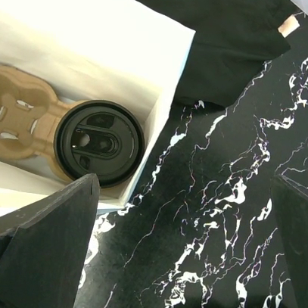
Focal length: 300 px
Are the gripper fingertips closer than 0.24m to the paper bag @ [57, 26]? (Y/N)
Y.

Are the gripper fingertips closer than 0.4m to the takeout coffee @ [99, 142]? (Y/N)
Y.

